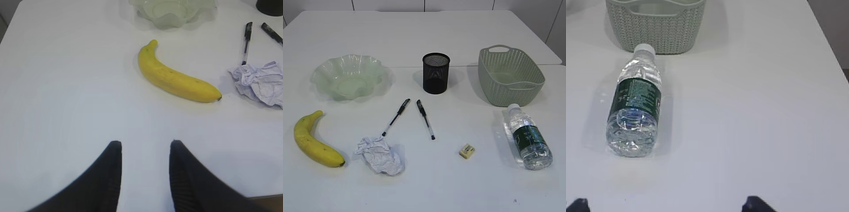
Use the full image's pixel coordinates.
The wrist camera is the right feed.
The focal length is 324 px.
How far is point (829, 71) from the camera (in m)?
0.509
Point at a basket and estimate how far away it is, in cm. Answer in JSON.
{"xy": [656, 22], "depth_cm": 46.7}
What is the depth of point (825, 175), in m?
0.391
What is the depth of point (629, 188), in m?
0.374
